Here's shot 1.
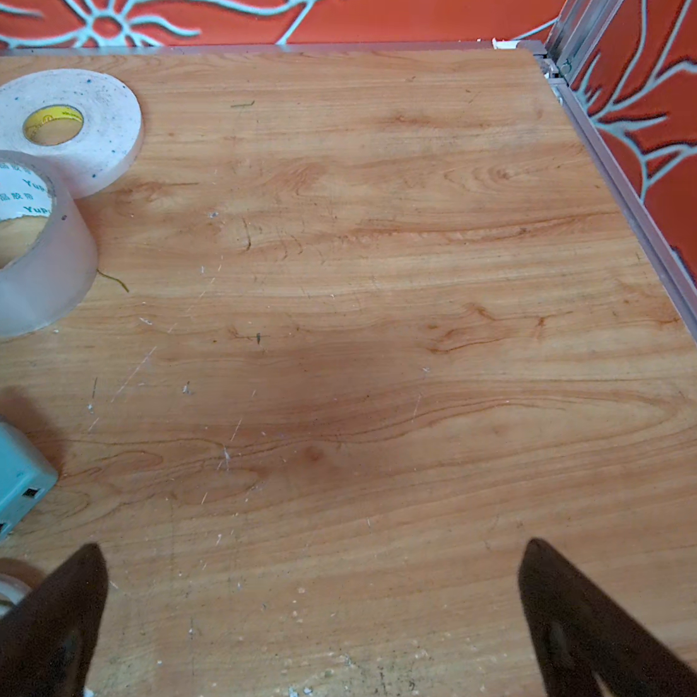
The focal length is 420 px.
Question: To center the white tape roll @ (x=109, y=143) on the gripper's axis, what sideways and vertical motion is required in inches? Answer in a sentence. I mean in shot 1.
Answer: Shift it 6.0 inches to the left and 2.3 inches up.

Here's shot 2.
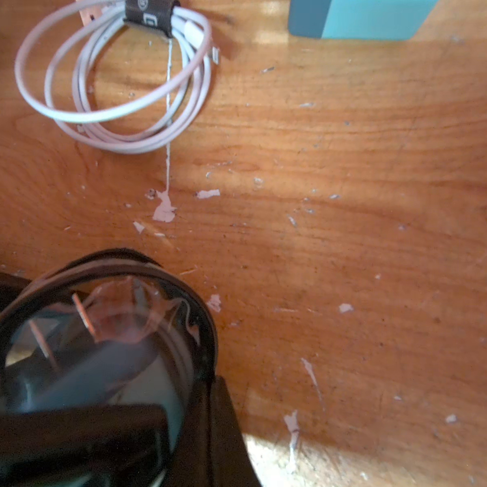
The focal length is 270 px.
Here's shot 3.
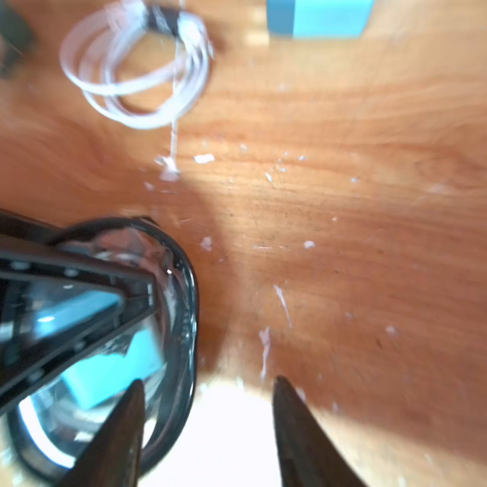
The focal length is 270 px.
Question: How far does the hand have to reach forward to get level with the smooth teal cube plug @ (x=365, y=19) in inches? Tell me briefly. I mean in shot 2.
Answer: About 2.2 inches.

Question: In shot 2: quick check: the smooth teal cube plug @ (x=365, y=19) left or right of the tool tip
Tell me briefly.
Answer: My answer: right.

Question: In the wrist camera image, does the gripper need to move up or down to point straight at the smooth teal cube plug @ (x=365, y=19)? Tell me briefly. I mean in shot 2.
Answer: Up, in the camera frame.

